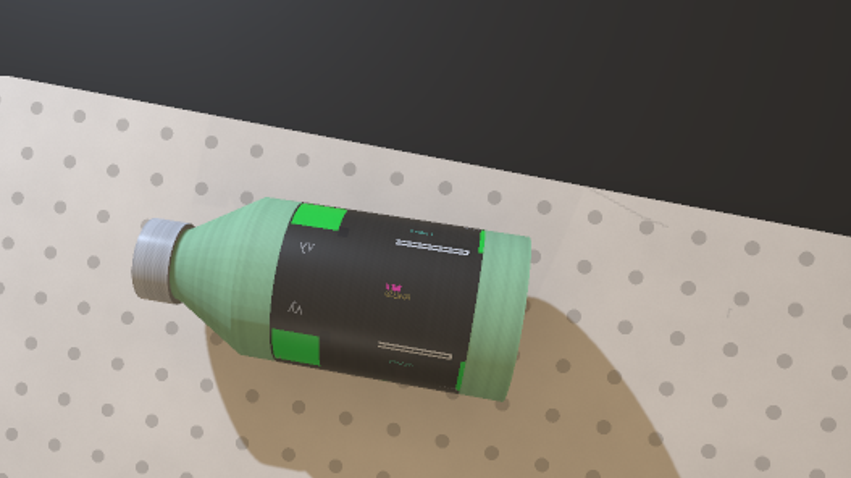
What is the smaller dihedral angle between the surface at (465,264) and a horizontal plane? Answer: 31 degrees.
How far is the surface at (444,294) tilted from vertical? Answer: 82 degrees.
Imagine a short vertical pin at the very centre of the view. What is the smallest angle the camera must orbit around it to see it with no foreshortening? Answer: 85 degrees.
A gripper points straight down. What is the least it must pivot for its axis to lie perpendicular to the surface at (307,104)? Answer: 0 degrees.
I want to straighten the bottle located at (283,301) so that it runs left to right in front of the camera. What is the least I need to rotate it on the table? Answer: 9 degrees.
